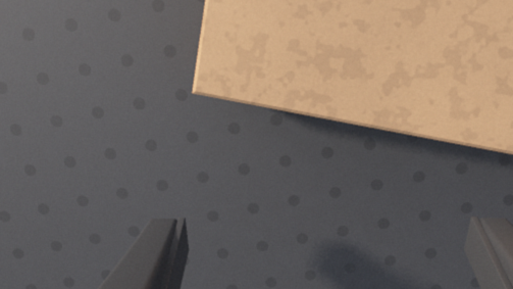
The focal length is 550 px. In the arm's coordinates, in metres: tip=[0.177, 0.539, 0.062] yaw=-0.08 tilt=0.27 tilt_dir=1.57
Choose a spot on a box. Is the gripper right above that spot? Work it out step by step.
Box: pixel (397, 6)
Where the gripper would land: (321, 190)
Error right in the image ~ 0.015 m
Error up in the image ~ 0.052 m
Image right, in the arm's axes = (cos(yaw), sin(yaw)) = (cos(-0.08), sin(-0.08)) = (0.997, -0.080)
Image up, in the arm's axes = (-sin(yaw), cos(yaw)) = (0.080, 0.997)
Move = error right * image right + error up * image up = 0.015 * (0.997, -0.080) + 0.052 * (0.080, 0.997) = (0.019, 0.051) m
Target = tip + move = (0.177, 0.539) + (0.019, 0.051) = (0.196, 0.590) m
Length of the move = sqrt(0.019**2 + 0.051**2) = 0.054 m
Lined up (within 0.02 m)? 0.054 >= 0.02, so no
